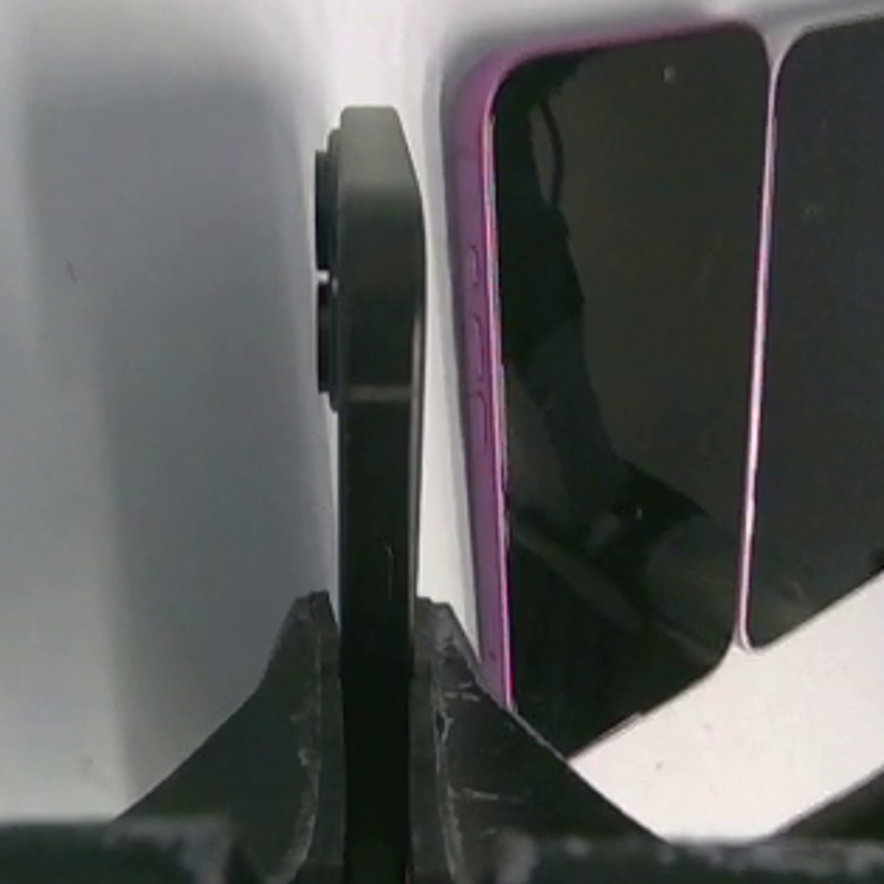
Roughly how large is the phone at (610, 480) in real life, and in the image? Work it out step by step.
Real size ≈ 14.1 cm
Edges: (610, 40), (610, 727)
Size in pixels = 727 - 40 = 687 px
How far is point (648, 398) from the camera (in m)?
0.218
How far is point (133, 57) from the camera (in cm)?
14.7
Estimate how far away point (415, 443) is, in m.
0.101
